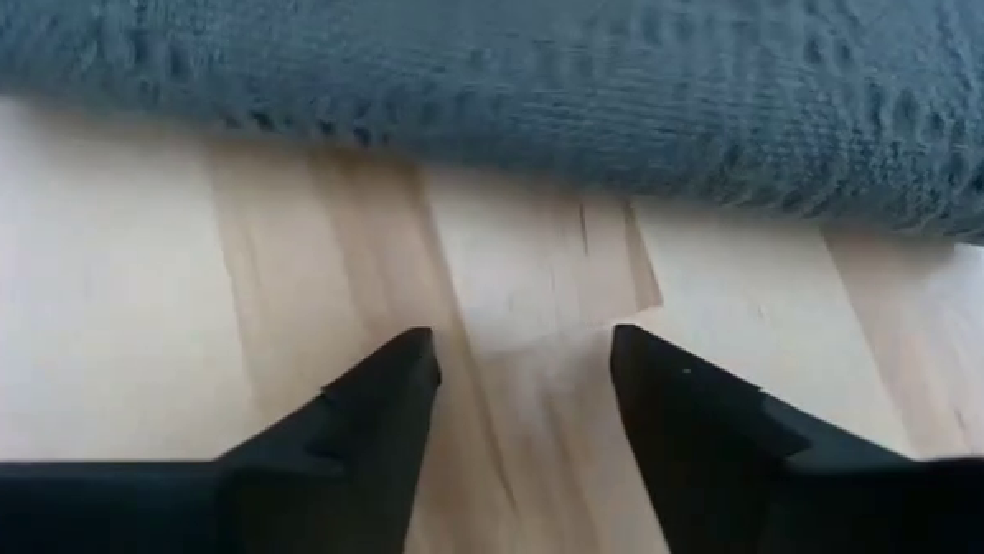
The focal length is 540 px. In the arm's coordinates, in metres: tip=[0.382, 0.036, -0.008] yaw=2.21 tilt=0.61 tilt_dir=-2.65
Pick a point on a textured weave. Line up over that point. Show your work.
Textured weave: at (770, 84)
Going straight down, the gripper lands at: (531, 350)
Offset right in the picture ≈ 0.039 m
Offset up in the picture ≈ 0.046 m
Picture right, in the arm's axes = (cos(yaw), sin(yaw)) = (cos(2.21), sin(2.21)) = (-0.597, 0.803)
Picture up, in the arm's axes = (-sin(yaw), cos(yaw)) = (-0.803, -0.597)
Move = offset right × picture right + offset up × picture up = 0.039 × (-0.597, 0.803) + 0.046 × (-0.803, -0.597) = (-0.060, 0.004) m
New position = tip + move = (0.382, 0.036) + (-0.060, 0.004) = (0.322, 0.040) m
Length of the move = √((-0.060)² + 0.004²) = 0.060 m
Lined up before moving (within 0.02 m)? 0.060 ≥ 0.02, so no
